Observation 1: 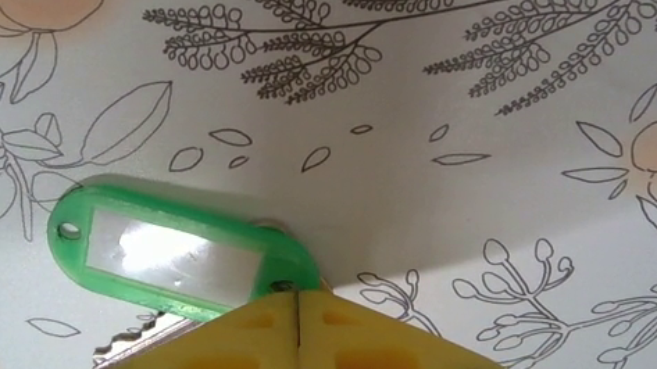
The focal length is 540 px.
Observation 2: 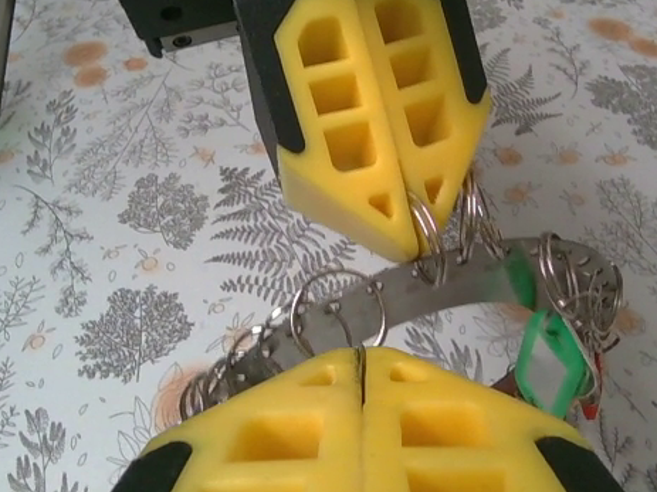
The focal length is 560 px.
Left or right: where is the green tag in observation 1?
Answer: left
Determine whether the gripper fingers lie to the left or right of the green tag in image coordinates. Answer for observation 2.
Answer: left
